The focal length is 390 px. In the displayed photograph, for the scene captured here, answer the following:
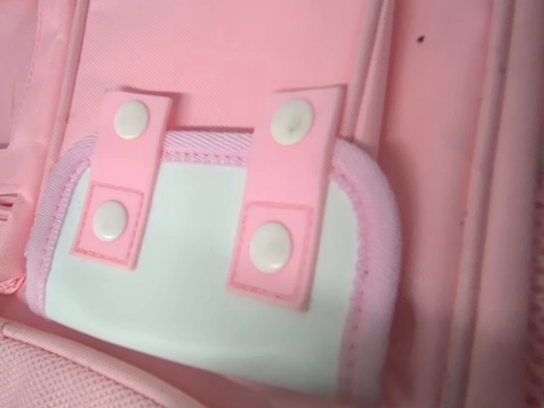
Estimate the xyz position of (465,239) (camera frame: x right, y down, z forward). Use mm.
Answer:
(44, 8, 94)

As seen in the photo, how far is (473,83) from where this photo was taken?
3.94 inches

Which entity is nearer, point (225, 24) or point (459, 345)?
point (459, 345)

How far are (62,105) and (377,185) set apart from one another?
12.2cm

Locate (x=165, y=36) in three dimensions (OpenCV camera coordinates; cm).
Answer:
(-3.8, -5.4, 13.4)

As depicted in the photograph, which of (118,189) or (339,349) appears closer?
(339,349)

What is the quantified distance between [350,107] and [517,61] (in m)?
0.038

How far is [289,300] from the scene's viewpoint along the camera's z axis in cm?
9.8

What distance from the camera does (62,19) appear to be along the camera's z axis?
6.26 inches

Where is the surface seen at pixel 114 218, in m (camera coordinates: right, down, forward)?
(-0.051, 0.004, 0.120)

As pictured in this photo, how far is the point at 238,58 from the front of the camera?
0.122 meters

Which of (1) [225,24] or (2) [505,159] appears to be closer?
(2) [505,159]

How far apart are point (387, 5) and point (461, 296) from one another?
7.2 centimetres

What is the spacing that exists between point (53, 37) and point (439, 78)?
0.494 ft

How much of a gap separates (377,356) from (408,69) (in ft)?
0.222

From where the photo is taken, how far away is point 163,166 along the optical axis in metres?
0.120

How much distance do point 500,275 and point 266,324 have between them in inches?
2.15

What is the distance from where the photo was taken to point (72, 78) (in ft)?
0.486

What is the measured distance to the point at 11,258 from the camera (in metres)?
0.139

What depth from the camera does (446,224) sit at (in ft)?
0.313

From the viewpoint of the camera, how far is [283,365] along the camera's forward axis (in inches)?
3.77
